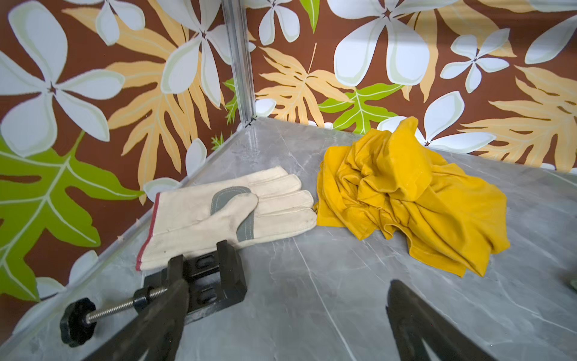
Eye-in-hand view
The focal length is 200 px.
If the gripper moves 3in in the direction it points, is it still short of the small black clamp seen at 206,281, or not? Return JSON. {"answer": true}
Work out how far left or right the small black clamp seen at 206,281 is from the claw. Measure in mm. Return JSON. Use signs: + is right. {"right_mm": -96}
